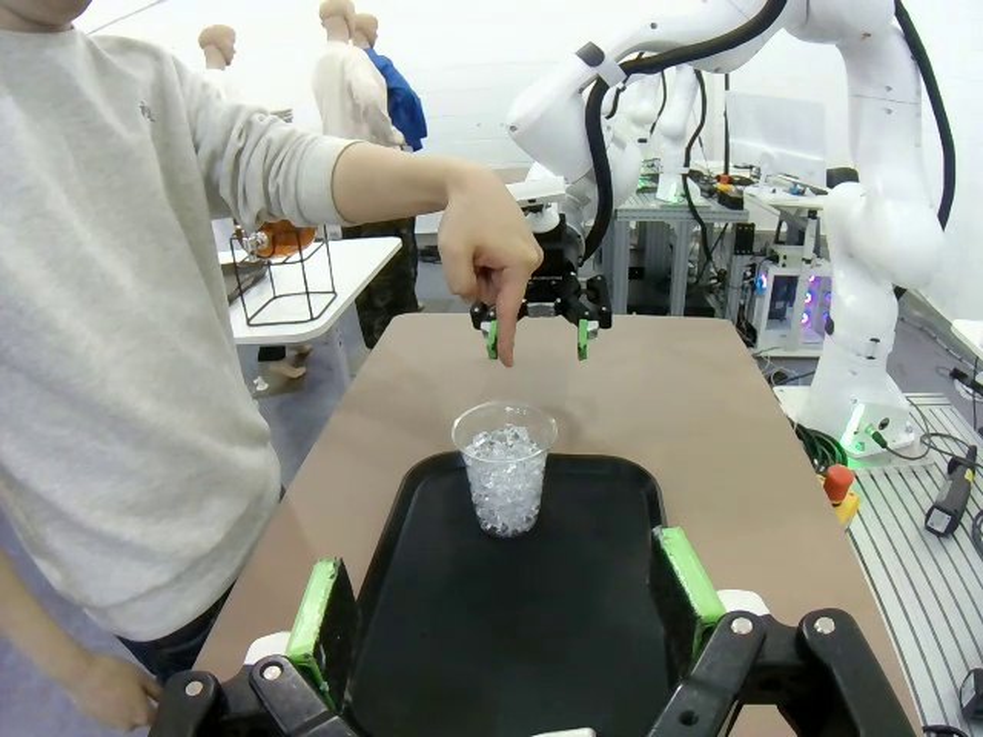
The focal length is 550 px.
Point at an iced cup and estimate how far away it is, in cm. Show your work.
Location: (503, 438)
Opposite edges: (504, 403), (504, 536)
Size in the image = 536 - 403 = 133 px
True size ~ 12.6 cm
Depth = focal length * true size / size in the image = 550 * 12.6 / 133 = 52.1 cm
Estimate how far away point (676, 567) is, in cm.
11.8
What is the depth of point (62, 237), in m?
0.301
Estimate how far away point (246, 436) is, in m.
0.539
